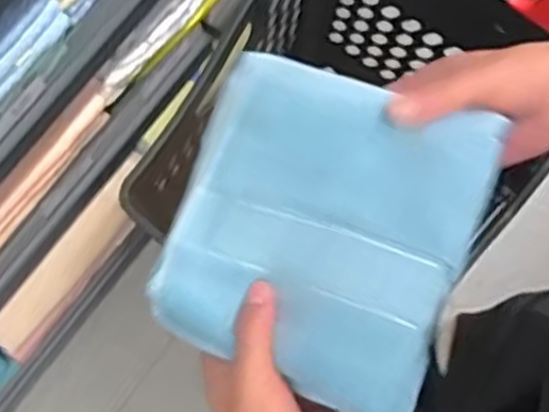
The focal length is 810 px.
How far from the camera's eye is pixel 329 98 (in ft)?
1.664

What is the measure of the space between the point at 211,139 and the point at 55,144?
0.564 metres

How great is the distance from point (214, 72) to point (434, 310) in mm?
730

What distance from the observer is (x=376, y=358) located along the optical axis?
0.462 m

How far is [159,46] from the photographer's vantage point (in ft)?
3.672

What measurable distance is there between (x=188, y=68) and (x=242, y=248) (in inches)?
30.44

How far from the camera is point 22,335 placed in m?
1.260

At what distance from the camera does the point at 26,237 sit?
44.29 inches

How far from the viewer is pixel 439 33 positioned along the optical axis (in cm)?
106.9

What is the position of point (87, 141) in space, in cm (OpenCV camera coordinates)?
(-25.8, -8.9, 109.4)

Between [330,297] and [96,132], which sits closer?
[330,297]

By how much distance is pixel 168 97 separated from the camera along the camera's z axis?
124.4 cm

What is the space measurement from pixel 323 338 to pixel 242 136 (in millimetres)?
136

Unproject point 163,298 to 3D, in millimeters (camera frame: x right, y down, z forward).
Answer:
(-68, 56, 492)

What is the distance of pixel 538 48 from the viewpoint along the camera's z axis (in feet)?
1.659

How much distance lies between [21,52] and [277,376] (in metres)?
0.442

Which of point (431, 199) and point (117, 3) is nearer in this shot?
point (431, 199)

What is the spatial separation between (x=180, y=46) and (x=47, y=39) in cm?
41.1

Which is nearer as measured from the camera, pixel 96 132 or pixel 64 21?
pixel 64 21

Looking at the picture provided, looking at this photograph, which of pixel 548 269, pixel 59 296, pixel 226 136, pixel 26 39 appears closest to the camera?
pixel 226 136

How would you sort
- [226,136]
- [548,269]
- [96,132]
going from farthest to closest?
[548,269] → [96,132] → [226,136]

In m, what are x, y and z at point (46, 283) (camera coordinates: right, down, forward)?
(-0.360, 0.123, 1.255)

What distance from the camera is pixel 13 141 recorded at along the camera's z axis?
86.4 centimetres
